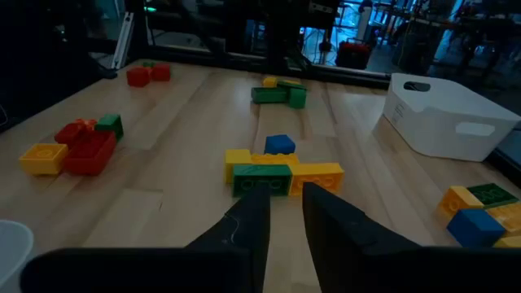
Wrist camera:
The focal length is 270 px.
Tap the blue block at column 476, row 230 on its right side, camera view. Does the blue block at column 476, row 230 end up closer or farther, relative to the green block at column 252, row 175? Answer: closer
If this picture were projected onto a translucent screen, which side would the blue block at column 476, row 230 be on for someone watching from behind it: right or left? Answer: left
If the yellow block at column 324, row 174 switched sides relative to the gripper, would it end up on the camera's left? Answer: yes
